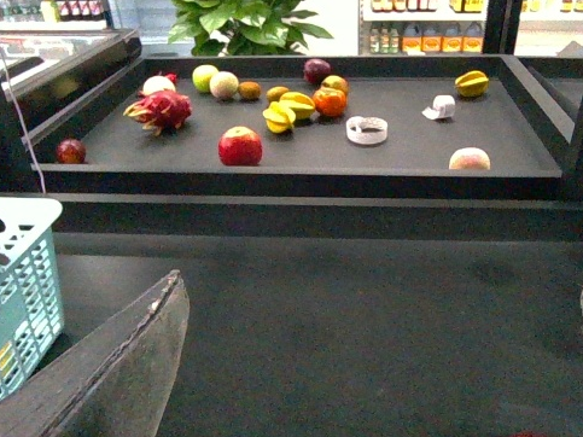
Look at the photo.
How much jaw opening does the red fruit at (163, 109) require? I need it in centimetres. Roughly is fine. 9 centimetres
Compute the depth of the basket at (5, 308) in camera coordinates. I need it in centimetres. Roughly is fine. 52 centimetres
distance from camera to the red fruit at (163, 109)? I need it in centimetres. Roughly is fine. 116 centimetres
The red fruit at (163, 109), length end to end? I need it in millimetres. 134 millimetres
